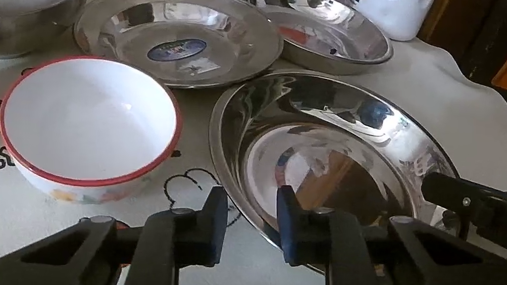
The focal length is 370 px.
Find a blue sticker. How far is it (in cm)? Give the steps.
Location: (178, 43)
Endpoints: (147, 56), (207, 44)
Span in the image = √((207 − 147)² + (56 − 44)²) = 61 px
Actual span ≈ 5.0 cm
Distance = focal length × actual span / span in the image = 370 × 5.0 / 61 = 30.3 cm
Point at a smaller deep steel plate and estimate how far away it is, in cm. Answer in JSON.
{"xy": [317, 28], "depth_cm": 38.0}
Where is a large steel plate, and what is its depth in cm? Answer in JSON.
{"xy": [327, 142], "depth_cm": 24.5}
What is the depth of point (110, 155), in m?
0.17
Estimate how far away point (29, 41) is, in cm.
20.3
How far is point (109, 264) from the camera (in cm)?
7.8
